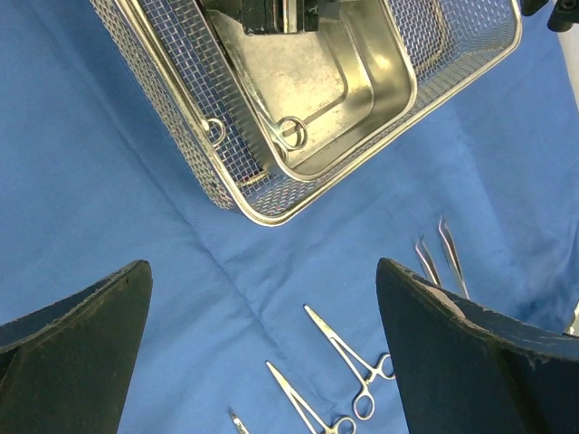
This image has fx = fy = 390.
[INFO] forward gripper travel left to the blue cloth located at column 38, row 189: 0.090 m.
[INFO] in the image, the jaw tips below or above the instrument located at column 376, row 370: Above.
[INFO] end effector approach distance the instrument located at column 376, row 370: 0.048 m.
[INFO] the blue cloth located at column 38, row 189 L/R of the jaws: Left.
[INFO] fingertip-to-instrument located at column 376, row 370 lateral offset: Right by 0.112 m.
